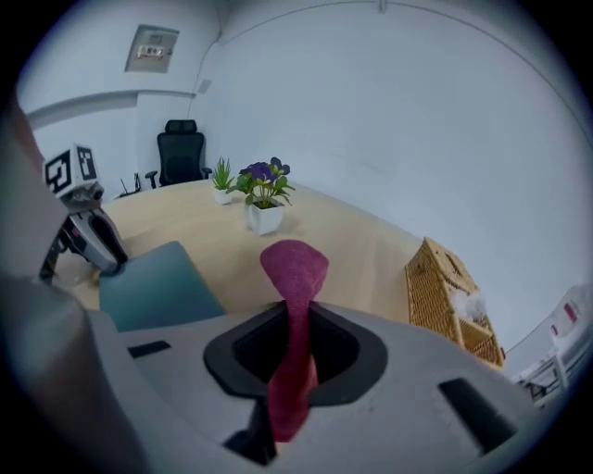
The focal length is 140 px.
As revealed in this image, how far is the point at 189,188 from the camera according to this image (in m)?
0.44

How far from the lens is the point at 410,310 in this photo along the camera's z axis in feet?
0.66

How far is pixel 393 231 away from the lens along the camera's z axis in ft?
1.77

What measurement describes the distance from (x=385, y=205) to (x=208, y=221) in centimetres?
77.8

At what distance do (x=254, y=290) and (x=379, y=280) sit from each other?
251mm

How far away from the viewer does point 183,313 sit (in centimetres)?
12.1

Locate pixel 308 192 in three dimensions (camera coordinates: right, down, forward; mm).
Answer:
(58, -213, 711)

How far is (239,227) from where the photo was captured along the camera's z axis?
12.28 inches

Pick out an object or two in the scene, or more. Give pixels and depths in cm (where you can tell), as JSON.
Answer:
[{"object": "cloth", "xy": [294, 269], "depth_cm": 11.0}, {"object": "notebook", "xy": [153, 282]}]

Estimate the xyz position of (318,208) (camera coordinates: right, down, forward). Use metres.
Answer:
(0.082, -0.092, 0.528)

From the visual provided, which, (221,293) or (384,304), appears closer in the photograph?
(221,293)

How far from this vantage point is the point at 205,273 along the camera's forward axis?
18.8 cm

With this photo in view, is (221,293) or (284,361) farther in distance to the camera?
(221,293)

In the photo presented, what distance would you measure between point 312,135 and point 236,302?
2.936 feet

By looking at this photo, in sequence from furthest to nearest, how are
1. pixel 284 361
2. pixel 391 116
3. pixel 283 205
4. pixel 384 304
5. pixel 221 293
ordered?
1. pixel 391 116
2. pixel 283 205
3. pixel 384 304
4. pixel 221 293
5. pixel 284 361

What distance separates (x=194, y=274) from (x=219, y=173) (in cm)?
28.7

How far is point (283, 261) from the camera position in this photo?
11.3cm

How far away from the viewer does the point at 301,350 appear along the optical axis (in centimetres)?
8.4
